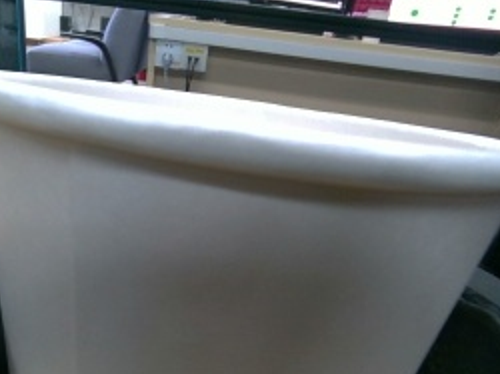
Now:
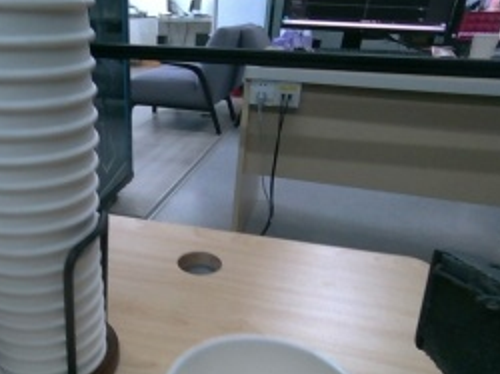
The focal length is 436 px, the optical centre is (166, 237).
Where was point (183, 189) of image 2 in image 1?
hidden
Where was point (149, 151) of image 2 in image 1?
hidden
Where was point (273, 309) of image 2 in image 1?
hidden
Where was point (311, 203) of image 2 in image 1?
hidden
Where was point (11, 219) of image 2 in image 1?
out of view
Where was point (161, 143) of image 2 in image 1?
hidden
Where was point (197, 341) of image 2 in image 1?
hidden
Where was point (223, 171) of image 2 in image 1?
hidden
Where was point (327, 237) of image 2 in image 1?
hidden
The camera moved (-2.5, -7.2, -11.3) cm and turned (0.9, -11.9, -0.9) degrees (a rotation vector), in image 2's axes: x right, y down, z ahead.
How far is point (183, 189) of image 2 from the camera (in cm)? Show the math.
In image 1: hidden, so can't triangulate
Depth ≈ 240.1 cm
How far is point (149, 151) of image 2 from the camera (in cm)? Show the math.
In image 1: hidden, so can't triangulate
Depth ≈ 299.8 cm
